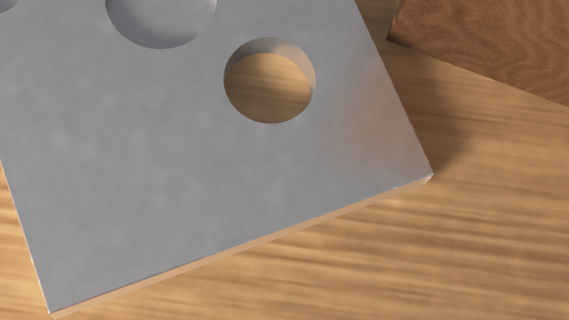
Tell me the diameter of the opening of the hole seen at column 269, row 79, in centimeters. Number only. 3.2
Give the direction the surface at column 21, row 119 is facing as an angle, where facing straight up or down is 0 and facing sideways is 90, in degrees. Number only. 0
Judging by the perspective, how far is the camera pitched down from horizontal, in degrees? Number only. 73
